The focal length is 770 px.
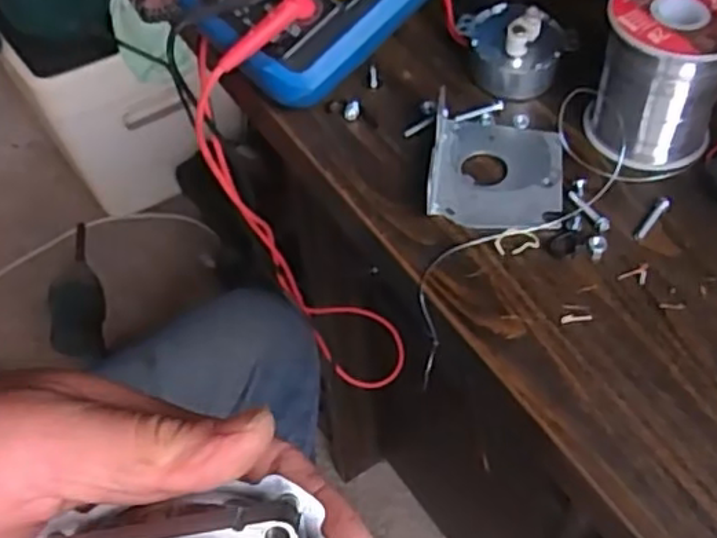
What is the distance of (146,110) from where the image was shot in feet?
4.055

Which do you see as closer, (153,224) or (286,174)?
(286,174)

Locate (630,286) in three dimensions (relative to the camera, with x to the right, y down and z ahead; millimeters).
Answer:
(119, 8, 325)

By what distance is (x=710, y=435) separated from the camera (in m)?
0.278

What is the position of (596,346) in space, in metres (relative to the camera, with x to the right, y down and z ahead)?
(0.098, 0.032, 0.307)

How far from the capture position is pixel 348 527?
0.227m

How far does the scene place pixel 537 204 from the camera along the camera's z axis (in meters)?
0.355

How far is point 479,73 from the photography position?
401 mm

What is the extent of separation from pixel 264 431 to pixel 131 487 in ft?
0.117

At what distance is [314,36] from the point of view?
0.374 m

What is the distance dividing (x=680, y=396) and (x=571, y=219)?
0.318 feet

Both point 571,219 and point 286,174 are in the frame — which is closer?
point 571,219

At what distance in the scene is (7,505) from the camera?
0.654 ft

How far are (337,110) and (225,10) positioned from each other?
0.069 meters

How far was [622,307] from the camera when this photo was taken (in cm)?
31.8

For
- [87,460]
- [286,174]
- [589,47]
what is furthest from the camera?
[286,174]

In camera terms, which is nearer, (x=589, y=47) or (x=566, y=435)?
(x=566, y=435)

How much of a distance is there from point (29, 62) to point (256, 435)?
113.4 cm

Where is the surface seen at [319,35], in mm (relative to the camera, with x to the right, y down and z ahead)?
(-16, -108, 374)

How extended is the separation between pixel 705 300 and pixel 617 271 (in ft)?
0.130

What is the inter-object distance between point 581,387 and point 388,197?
0.131 m

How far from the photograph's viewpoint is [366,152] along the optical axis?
389 millimetres

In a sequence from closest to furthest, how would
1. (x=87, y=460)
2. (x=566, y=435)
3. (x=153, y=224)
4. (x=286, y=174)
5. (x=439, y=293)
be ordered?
1. (x=87, y=460)
2. (x=566, y=435)
3. (x=439, y=293)
4. (x=286, y=174)
5. (x=153, y=224)
